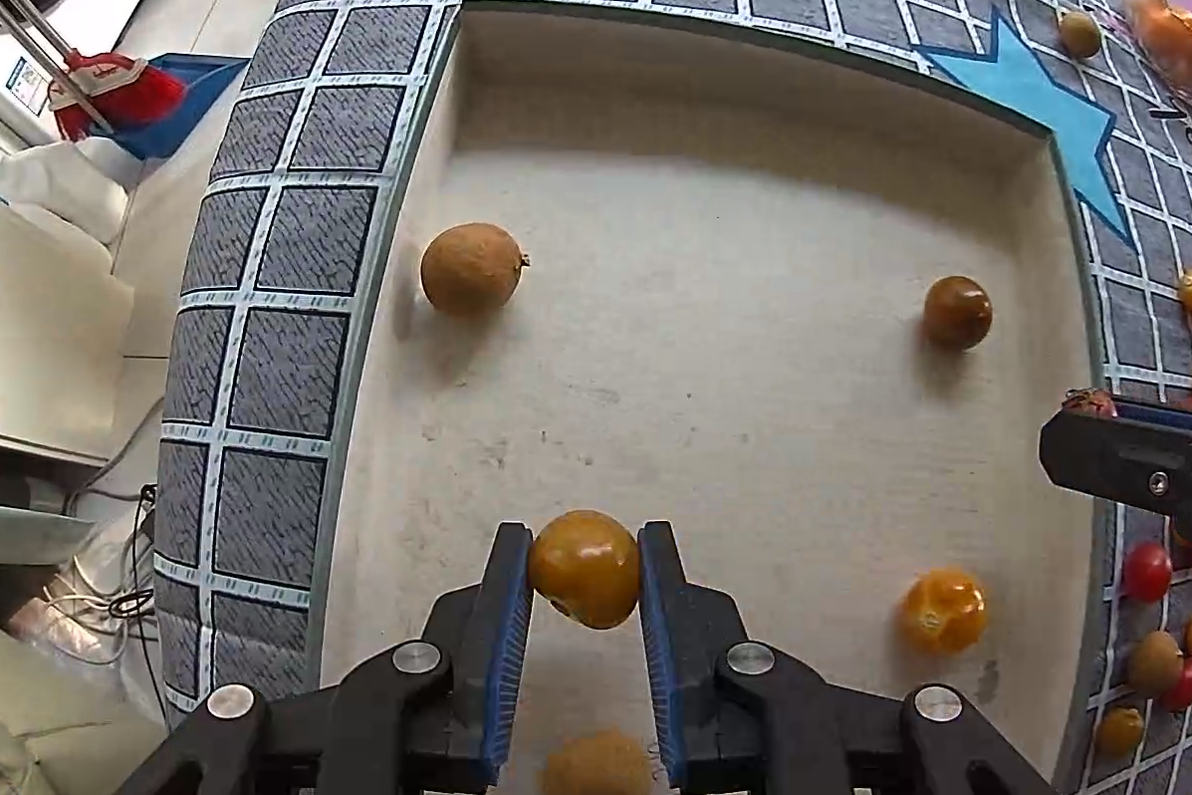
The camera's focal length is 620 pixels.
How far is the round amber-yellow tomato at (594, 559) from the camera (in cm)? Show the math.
Physical size ≈ 2.0 cm
Edges: (558, 612), (619, 523)
Apparent size = √((619 − 558)² + (612 − 523)²) = 108 px
Distance = focal length × physical size ÷ apparent size = 620 × 2.0 ÷ 108 = 11.5 cm
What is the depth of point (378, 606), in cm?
14.6
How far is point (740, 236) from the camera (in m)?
0.175
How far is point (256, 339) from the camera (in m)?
0.164
